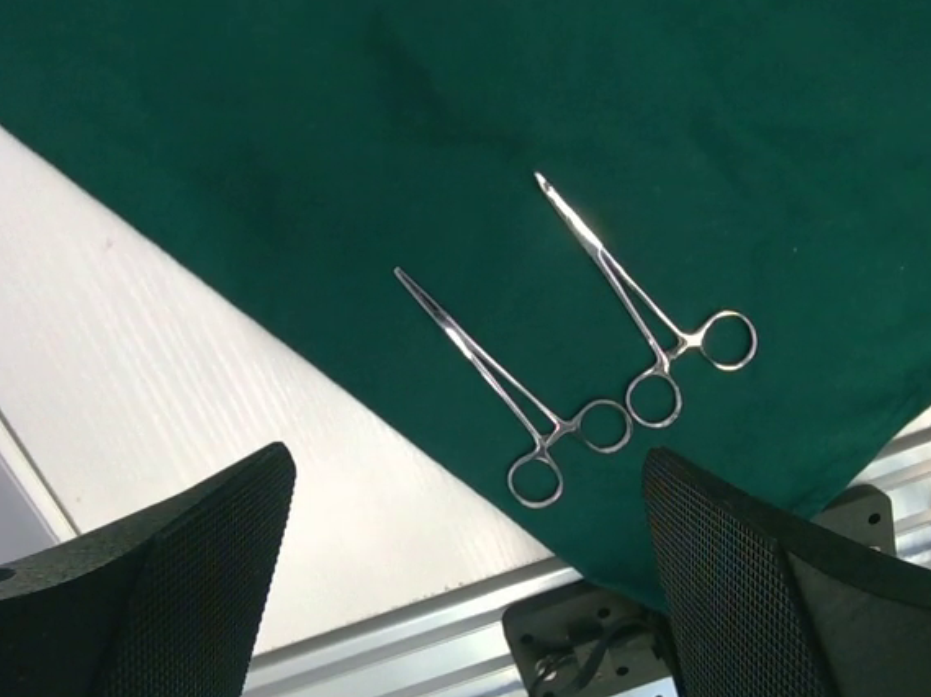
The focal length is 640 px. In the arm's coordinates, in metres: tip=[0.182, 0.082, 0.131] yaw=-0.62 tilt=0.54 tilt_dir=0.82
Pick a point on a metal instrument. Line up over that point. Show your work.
Metal instrument: at (488, 368)
Going straight down, the gripper lands at: (446, 337)
Gap right in the image: about 0.017 m
Gap up in the image: about -0.014 m
Image right, in the arm's axes = (cos(yaw), sin(yaw)) = (cos(-0.62), sin(-0.62)) = (0.814, -0.581)
Image up, in the arm's axes = (-sin(yaw), cos(yaw)) = (0.581, 0.814)
Move = gap right * image right + gap up * image up = 0.017 * (0.814, -0.581) + (-0.014) * (0.581, 0.814) = (0.006, -0.021) m
New position = tip + move = (0.182, 0.082) + (0.006, -0.021) = (0.188, 0.061) m
Distance to move = sqrt(0.006^2 + (-0.021)^2) = 0.022 m
Already lined up (within 0.02 m)? 0.022 >= 0.02, so no
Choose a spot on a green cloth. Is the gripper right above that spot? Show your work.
Green cloth: at (773, 148)
Going straight down, the gripper lands at: (446, 337)
Gap right in the image: about 0.130 m
Gap up in the image: about 0.077 m
Image right, in the arm's axes = (cos(yaw), sin(yaw)) = (cos(-0.62), sin(-0.62)) = (0.814, -0.581)
Image up, in the arm's axes = (-sin(yaw), cos(yaw)) = (0.581, 0.814)
Move = gap right * image right + gap up * image up = 0.130 * (0.814, -0.581) + 0.077 * (0.581, 0.814) = (0.151, -0.013) m
New position = tip + move = (0.182, 0.082) + (0.151, -0.013) = (0.333, 0.069) m
Distance to move = sqrt(0.151^2 + (-0.013)^2) = 0.152 m
Lined up (within 0.02 m)? 0.152 >= 0.02, so no
